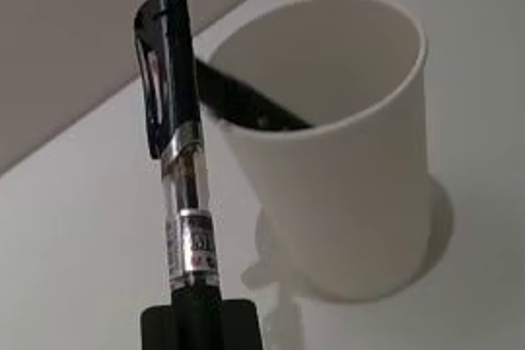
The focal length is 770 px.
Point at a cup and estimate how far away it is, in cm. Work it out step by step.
Position in the image: (341, 185)
Endpoints: (232, 150), (425, 145)
Apparent size = √((425 − 232)² + (150 − 145)²) = 193 px
True size ≈ 7.1 cm
Depth = focal length × true size / apparent size = 770 × 7.1 / 193 = 28.3 cm
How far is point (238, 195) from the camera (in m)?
0.37
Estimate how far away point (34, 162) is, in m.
0.43
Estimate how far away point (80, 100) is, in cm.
51.2
